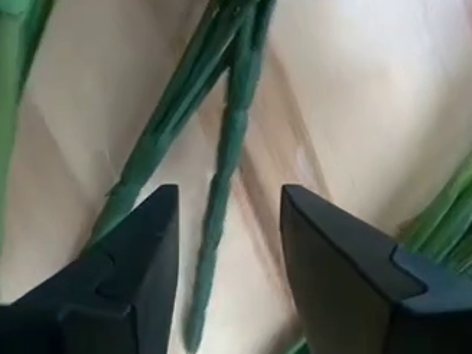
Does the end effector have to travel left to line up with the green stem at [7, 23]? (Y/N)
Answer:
Y
